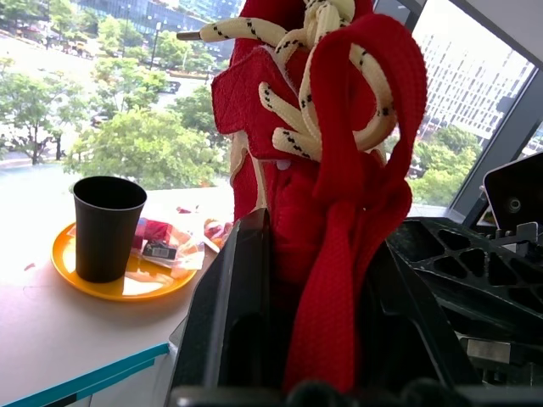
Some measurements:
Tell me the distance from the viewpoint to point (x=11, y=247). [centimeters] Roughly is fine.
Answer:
~47 centimeters
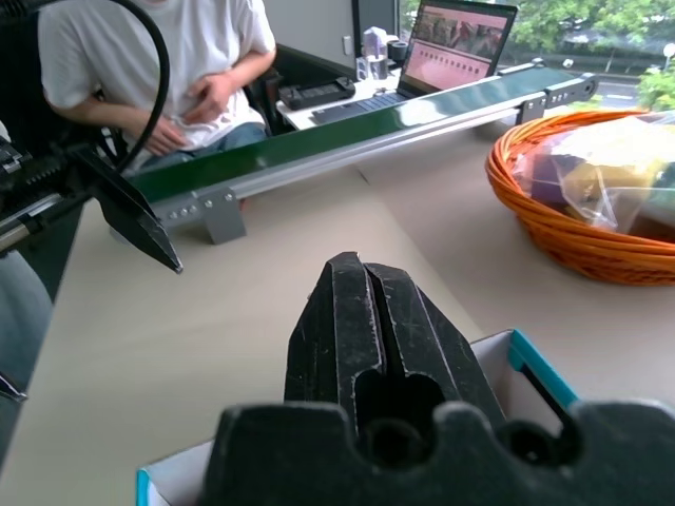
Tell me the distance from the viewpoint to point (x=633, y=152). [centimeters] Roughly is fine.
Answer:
~34 centimeters
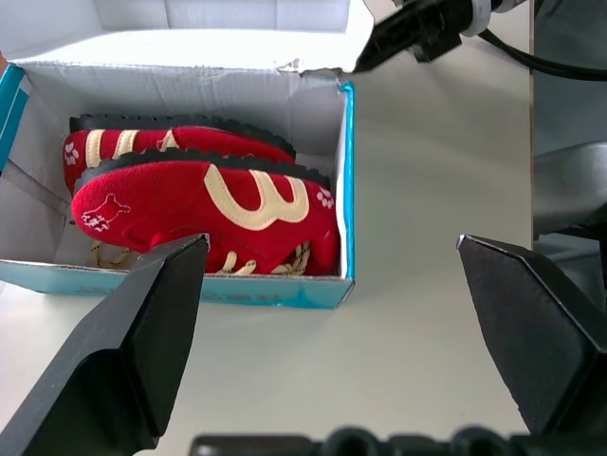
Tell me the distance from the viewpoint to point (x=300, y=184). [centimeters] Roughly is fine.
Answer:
~22 centimeters
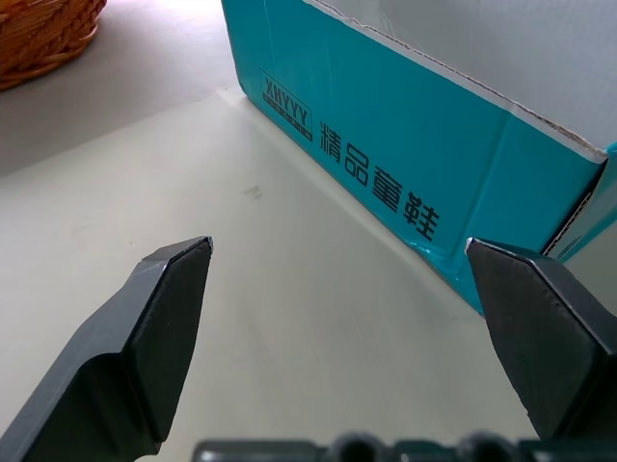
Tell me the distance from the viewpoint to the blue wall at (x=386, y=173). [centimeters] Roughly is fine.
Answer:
~17 centimeters
